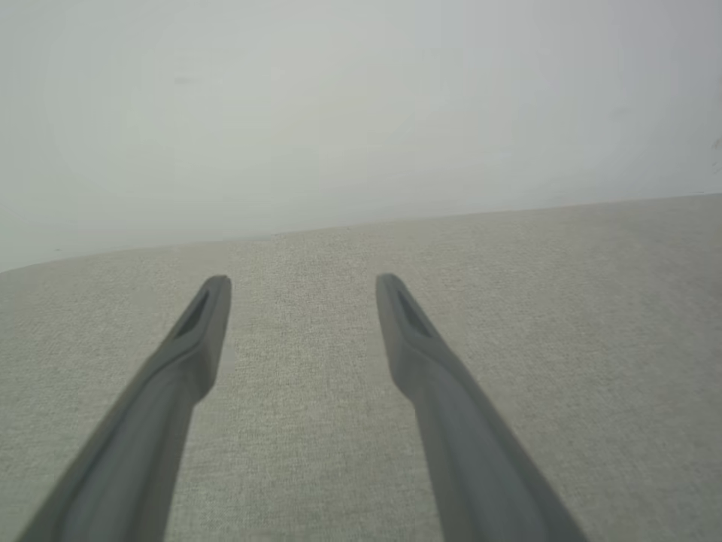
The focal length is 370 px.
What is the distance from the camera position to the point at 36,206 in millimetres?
505

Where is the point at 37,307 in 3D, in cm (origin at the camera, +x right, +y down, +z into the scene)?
(-30.0, 3.5, 30.4)

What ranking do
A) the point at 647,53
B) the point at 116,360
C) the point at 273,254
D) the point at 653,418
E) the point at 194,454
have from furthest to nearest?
1. the point at 647,53
2. the point at 273,254
3. the point at 116,360
4. the point at 653,418
5. the point at 194,454

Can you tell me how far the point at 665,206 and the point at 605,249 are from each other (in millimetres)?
166

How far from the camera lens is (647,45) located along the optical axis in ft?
1.753

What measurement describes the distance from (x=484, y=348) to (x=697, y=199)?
0.417 metres

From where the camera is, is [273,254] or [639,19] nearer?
[273,254]

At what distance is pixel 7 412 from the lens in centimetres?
20.6

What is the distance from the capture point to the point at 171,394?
0.221 feet

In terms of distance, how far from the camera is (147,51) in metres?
0.427

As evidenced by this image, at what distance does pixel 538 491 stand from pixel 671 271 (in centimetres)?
35.5

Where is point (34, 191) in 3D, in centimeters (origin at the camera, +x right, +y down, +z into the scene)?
(-49.6, -12.1, 49.2)

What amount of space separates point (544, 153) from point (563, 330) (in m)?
0.426

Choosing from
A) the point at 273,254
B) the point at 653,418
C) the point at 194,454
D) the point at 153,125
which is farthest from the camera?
the point at 153,125

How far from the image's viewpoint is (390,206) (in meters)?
0.598

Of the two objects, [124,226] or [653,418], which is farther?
[124,226]

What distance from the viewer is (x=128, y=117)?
0.462 meters

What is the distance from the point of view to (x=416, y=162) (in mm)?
567

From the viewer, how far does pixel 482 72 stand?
0.516 meters

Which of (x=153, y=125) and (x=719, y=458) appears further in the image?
(x=153, y=125)

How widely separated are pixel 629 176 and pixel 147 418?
0.780m

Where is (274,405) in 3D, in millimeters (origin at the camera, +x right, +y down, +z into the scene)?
(-51, 80, 215)

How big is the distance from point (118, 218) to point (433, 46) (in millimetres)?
528
